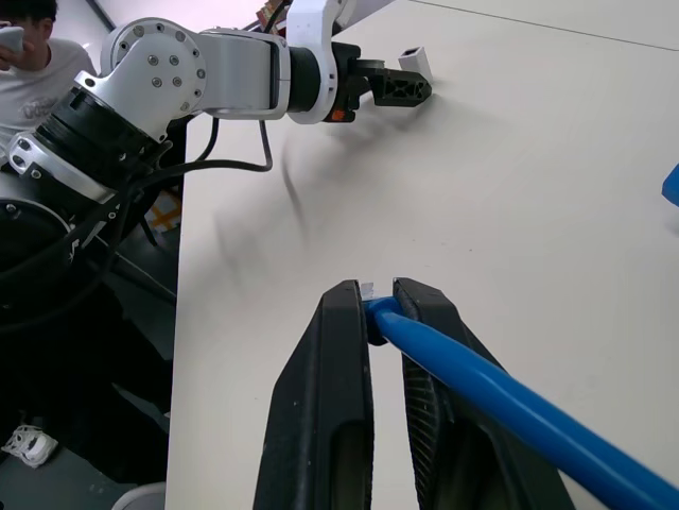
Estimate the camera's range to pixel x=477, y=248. approximately 23 cm
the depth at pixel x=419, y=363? approximately 7 cm
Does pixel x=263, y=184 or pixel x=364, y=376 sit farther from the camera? pixel x=263, y=184
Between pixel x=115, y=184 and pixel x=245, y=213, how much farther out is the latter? approximately 11 cm
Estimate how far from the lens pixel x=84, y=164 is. approximately 24 cm
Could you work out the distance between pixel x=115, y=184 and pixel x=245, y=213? approximately 12 cm
